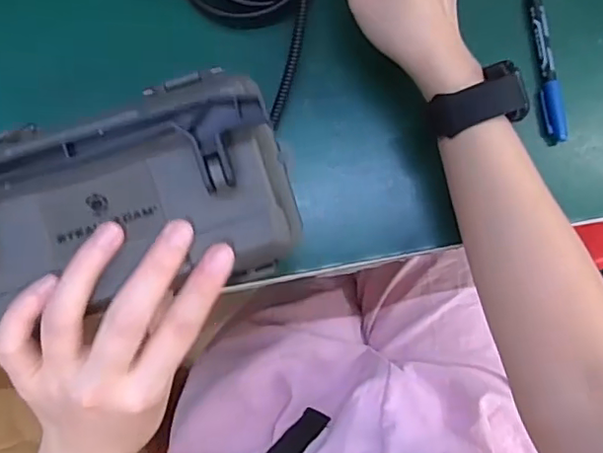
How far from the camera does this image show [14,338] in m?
0.265

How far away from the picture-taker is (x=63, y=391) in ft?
0.916

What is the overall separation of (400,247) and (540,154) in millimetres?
133

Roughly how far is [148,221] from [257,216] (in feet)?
0.169

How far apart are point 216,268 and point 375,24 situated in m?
0.200

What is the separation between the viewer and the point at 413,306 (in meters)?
0.552

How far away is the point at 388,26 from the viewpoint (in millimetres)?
360

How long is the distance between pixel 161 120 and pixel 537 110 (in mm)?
296

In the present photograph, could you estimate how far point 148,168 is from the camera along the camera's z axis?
27.2 cm

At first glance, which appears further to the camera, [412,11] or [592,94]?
[592,94]

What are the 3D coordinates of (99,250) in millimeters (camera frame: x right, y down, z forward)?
(-91, 10, 263)

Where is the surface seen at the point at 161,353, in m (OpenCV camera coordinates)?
(-0.065, 0.059, 0.272)

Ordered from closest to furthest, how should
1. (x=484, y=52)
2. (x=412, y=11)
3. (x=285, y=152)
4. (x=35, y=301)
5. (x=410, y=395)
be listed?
(x=35, y=301) < (x=412, y=11) < (x=285, y=152) < (x=484, y=52) < (x=410, y=395)

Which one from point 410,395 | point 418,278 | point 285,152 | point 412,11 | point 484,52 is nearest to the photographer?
point 412,11

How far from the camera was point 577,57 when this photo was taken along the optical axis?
419mm

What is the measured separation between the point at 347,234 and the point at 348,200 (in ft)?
0.079

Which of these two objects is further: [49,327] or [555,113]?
[555,113]

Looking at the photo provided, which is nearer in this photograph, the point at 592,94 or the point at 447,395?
the point at 592,94

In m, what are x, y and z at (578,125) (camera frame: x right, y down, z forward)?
(0.210, -0.076, 0.417)

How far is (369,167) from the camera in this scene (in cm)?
40.6

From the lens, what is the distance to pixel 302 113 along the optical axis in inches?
16.09

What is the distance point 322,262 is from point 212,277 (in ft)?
0.459

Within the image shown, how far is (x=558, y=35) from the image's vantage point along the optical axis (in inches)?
16.55
